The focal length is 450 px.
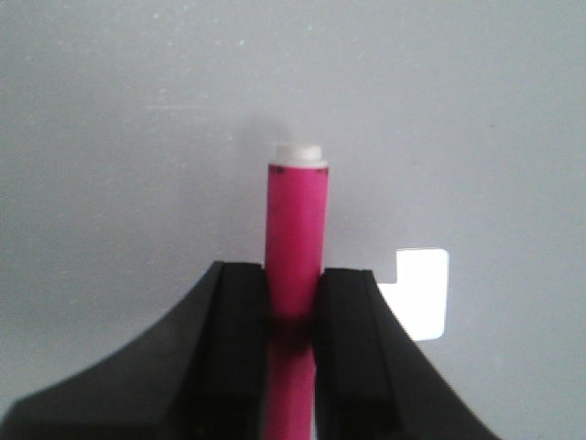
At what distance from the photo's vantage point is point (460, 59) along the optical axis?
0.15 meters

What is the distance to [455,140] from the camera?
0.16m

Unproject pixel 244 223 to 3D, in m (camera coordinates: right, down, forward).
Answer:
(-0.016, 0.008, 0.151)

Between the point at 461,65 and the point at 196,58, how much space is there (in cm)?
8.9

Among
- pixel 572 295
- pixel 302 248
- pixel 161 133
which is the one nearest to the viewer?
pixel 302 248

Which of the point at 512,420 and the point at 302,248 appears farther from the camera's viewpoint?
the point at 512,420

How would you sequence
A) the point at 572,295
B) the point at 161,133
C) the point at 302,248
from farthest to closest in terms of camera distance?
1. the point at 572,295
2. the point at 161,133
3. the point at 302,248

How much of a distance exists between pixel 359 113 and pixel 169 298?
8.9 cm

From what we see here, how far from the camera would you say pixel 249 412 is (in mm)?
73

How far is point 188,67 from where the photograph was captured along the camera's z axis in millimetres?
143

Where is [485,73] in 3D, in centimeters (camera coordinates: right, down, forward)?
(6.6, -4.3, 15.6)

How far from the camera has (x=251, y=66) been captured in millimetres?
145

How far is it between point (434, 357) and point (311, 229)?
9.4 cm

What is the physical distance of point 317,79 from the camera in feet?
0.49

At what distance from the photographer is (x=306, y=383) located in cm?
11.3

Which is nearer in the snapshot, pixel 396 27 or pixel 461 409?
pixel 461 409

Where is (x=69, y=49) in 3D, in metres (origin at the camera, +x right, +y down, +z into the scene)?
(-0.068, -0.046, 0.137)

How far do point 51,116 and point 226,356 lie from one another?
0.10 m

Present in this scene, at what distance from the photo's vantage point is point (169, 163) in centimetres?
14.6

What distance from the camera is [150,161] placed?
0.14 meters

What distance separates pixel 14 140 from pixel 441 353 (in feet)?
0.53

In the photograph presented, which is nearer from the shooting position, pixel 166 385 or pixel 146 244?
pixel 166 385

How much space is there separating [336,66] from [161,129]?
0.06m
